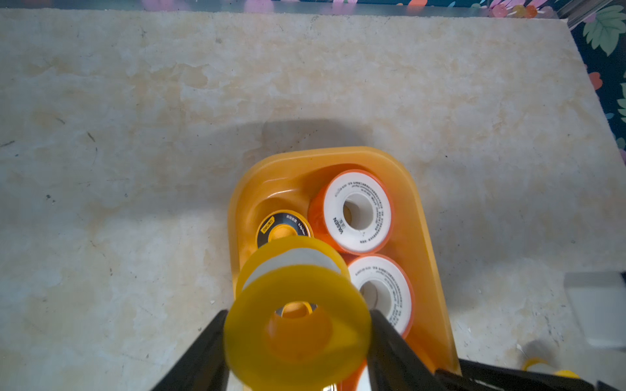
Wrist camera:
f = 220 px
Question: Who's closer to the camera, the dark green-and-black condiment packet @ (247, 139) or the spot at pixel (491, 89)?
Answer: not in this picture

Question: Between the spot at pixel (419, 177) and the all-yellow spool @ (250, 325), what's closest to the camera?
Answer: the all-yellow spool @ (250, 325)

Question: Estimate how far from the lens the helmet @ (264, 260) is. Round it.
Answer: helmet not visible

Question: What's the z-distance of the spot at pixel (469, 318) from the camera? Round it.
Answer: about 25 cm

